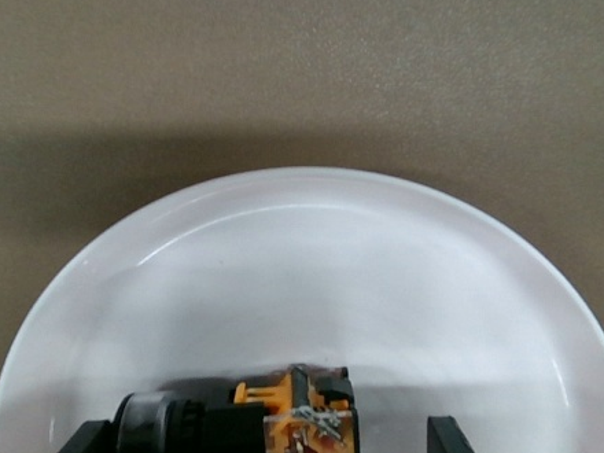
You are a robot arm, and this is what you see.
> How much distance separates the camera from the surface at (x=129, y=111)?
15.2cm.
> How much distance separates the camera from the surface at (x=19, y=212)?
15.8cm.
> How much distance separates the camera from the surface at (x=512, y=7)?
14.4cm.
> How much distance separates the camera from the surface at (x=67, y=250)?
16.0cm.
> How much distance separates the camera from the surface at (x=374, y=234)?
15.1cm.
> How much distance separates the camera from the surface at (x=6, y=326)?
16.5cm.
